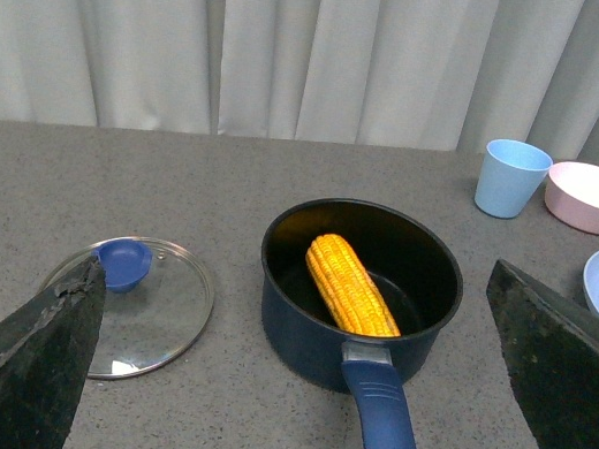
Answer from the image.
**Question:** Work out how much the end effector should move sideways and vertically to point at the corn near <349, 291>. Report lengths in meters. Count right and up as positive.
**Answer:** 0.074, -0.203

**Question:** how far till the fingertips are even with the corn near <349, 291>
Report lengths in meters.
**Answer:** 0.215

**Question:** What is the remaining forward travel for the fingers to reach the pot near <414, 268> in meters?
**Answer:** 0.265

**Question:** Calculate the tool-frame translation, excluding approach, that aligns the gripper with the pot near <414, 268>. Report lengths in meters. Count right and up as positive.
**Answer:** 0.147, -0.220

